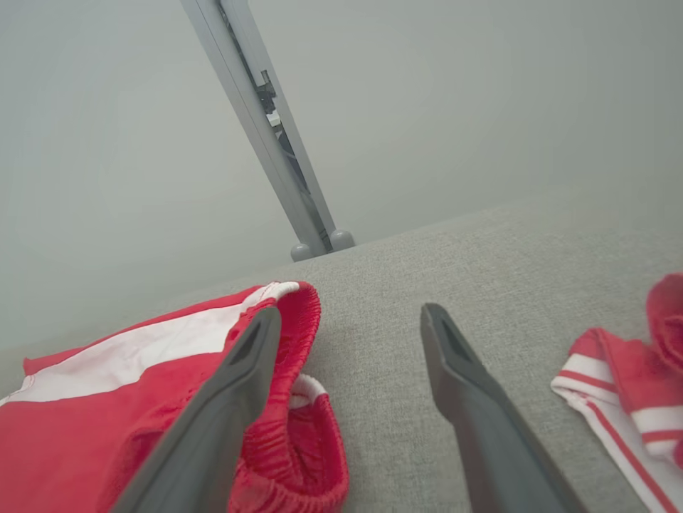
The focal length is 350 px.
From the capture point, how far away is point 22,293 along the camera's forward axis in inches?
27.60

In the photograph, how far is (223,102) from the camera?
1.581ft

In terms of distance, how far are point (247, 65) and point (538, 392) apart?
0.490 meters

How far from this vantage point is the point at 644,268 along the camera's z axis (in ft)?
0.613

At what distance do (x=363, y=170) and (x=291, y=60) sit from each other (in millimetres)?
179

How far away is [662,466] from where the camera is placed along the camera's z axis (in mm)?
112

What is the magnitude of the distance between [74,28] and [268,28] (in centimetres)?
24.6

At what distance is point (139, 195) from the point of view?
22.25 inches

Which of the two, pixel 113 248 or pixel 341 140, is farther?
pixel 113 248

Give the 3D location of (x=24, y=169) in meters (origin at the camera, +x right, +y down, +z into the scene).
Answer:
(-0.498, -0.137, 0.535)

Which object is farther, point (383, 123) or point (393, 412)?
point (383, 123)

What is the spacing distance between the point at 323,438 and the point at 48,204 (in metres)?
0.663

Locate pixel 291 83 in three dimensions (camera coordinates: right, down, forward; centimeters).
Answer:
(-6.8, -23.6, 47.2)

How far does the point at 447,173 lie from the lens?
0.530 metres

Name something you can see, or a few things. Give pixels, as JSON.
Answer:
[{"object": "waistband", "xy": [289, 427]}]

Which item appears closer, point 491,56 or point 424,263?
point 424,263

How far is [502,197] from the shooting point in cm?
54.6

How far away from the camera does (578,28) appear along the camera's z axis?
410 millimetres
